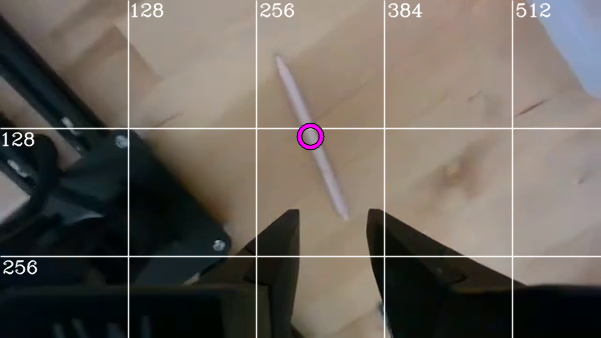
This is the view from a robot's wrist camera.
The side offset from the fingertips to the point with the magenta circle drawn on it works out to 0.5 cm to the left.
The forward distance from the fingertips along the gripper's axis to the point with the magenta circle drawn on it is 14.3 cm.
